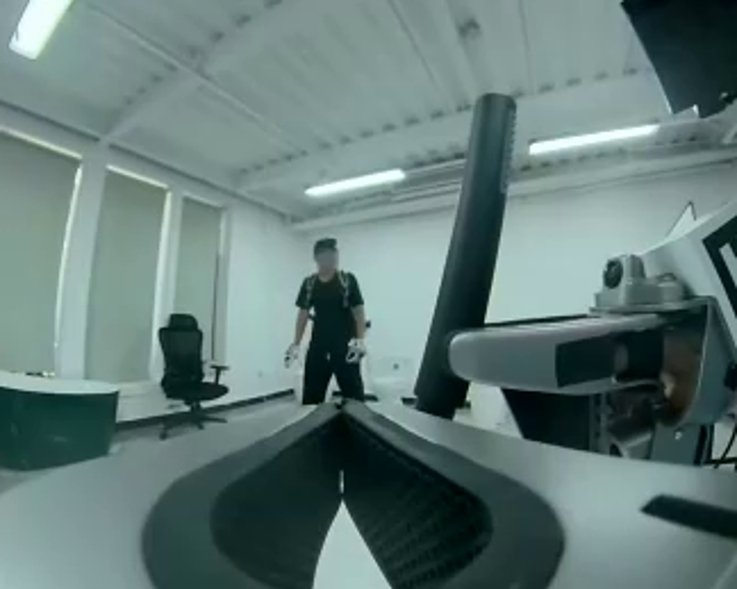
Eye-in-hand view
Taking depth into account, the surface at (556, 85) and the surface at (355, 85) are 1.79 m apart.
The vector from the surface at (219, 278) to the surface at (224, 194) has a length of 1.09 m.
The camera depth at the surface at (394, 251) is 4.67 m.
The real-world distance between the surface at (394, 251) and the surface at (371, 114) is approximately 2.09 m.
Relative to the camera, the surface at (224, 194) sits at a depth of 3.97 m.
In the comparison between the surface at (219, 278) and the surface at (556, 85), the closer to the camera is the surface at (556, 85).
Of the surface at (355, 85) and the surface at (355, 162), the one in front from the camera's view is the surface at (355, 85).
